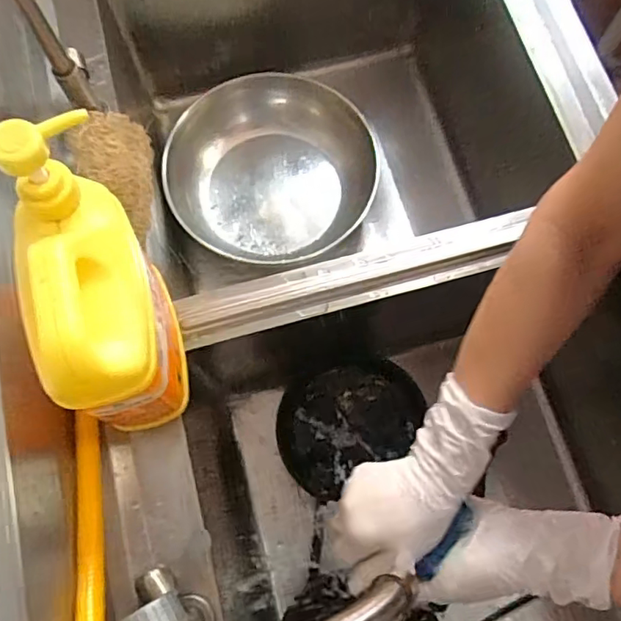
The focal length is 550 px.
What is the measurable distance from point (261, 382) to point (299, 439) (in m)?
0.11

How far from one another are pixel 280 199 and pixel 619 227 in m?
0.61

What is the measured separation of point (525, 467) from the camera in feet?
2.44

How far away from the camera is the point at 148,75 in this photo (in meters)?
0.89

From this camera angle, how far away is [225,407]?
767 millimetres

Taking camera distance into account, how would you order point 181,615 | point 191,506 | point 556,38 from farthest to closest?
1. point 556,38
2. point 191,506
3. point 181,615

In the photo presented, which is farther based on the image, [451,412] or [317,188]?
[317,188]

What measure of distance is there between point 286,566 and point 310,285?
1.265 feet

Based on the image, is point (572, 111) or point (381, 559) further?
point (572, 111)

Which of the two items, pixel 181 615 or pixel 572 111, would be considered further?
pixel 572 111

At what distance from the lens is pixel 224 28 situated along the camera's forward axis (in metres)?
0.87

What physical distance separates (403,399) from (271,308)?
0.28 meters

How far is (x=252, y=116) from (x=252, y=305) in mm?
461

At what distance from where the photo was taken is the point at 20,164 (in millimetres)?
294

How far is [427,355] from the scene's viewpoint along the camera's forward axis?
761mm

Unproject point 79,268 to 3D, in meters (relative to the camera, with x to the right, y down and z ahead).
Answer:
(-0.134, -0.024, 0.319)

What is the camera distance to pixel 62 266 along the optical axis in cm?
30.7

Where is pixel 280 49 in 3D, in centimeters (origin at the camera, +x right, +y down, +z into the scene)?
(-5.1, -44.3, 94.5)

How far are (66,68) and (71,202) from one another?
258mm

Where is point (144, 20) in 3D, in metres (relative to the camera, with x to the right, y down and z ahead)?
(-0.237, -0.414, 0.796)

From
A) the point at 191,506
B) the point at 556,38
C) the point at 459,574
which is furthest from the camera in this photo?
the point at 556,38

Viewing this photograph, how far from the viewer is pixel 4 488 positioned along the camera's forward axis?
38.5 cm

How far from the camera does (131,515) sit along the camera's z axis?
478 mm
